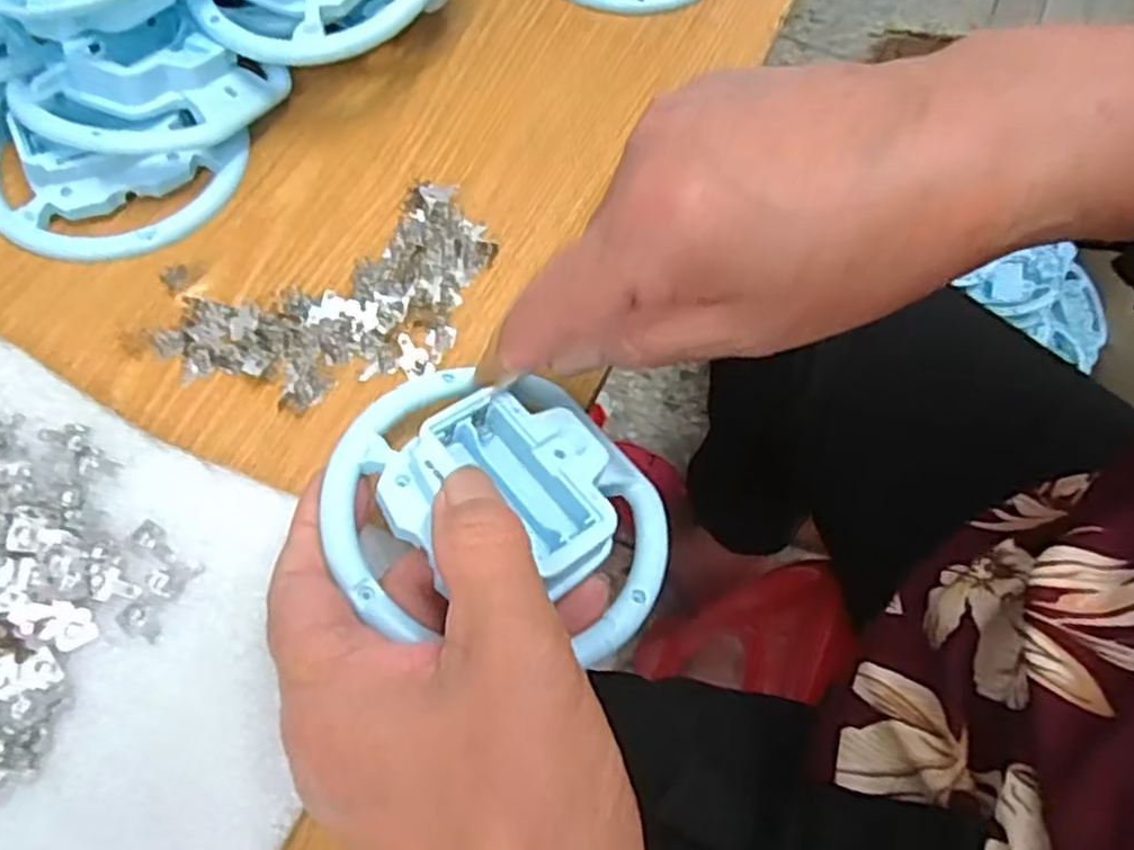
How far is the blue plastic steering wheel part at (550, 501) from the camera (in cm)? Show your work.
Edge pixels: (318, 525), (669, 525)
Physical span: about 10.4 cm
Span in the image = 669 - 318 = 351 px
Focal length: about 810 px
Depth = focal length * physical span / span in the image = 810 * 10.4 / 351 = 24.0 cm
